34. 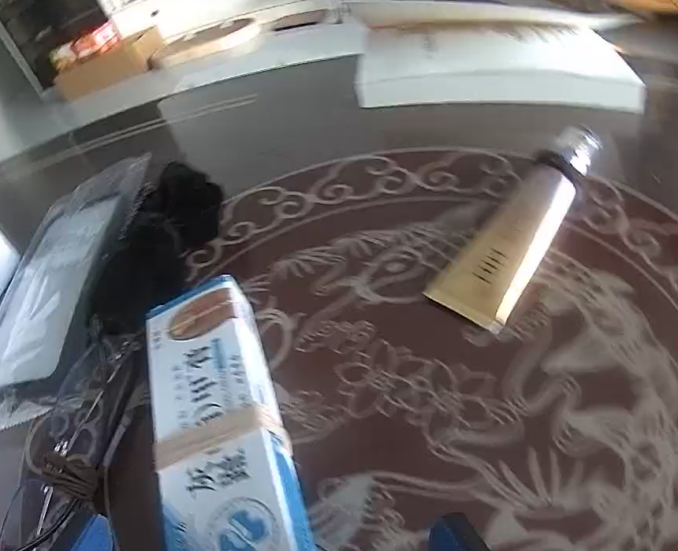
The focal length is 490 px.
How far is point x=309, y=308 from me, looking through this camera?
around 0.261 m
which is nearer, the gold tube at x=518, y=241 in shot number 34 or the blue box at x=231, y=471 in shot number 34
the blue box
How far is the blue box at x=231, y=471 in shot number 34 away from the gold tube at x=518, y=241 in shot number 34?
around 0.188 m
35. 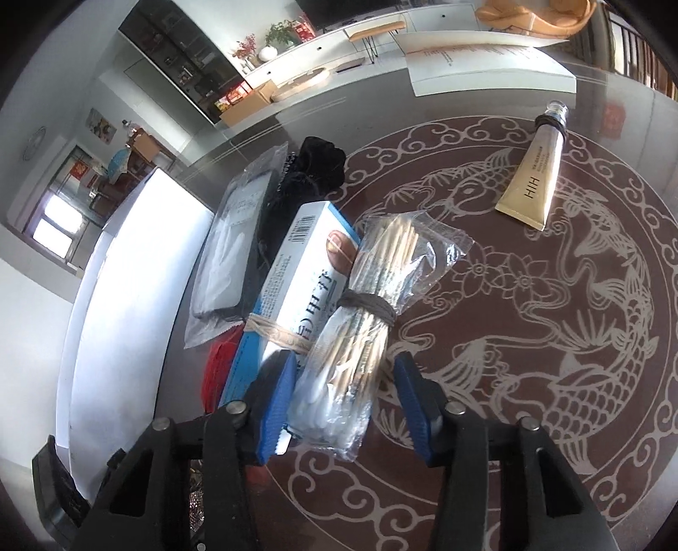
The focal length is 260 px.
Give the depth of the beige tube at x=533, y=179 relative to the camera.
around 0.120 m
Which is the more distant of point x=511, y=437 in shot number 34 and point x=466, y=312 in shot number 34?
point x=466, y=312 in shot number 34
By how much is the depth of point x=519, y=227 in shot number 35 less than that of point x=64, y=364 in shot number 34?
0.140 m
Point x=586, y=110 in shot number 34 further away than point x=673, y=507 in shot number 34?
yep
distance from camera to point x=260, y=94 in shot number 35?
around 1.869 m
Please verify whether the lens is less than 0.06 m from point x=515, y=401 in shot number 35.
nope
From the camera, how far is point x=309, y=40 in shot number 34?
around 2.046 m
